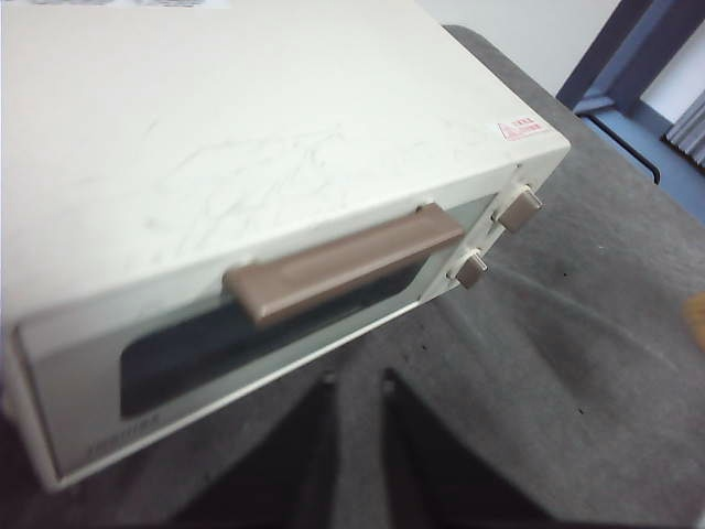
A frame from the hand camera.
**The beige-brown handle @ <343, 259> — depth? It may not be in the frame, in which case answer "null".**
23.5 centimeters

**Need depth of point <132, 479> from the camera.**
32.0 centimeters

